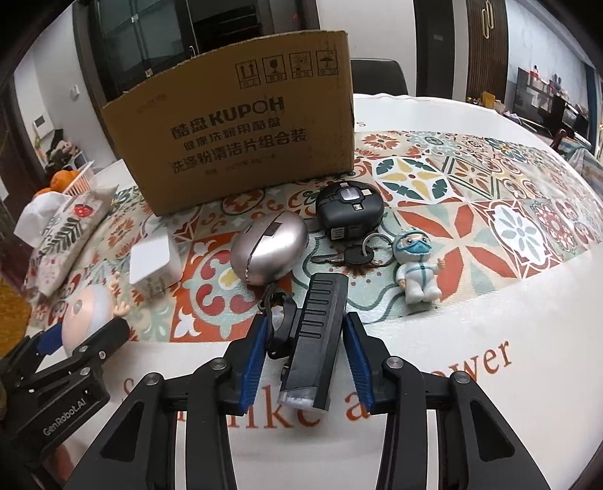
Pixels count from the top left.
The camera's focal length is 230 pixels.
viewer distance to the silver egg-shaped case at (268, 249) = 13.7 cm
deeper object, the patterned tile mat at (471, 211) vs the black bike light at (317, 336) = the patterned tile mat
distance from the black bike light at (317, 336) to the KUPOH cardboard box at (241, 124) = 17.4 cm
distance between the surface at (161, 133) and the silver egg-shaped case at (268, 249) = 15.0 cm
the surface at (161, 133) depth estimate = 15.4 cm
the KUPOH cardboard box at (241, 124) range from camera = 16.9 cm
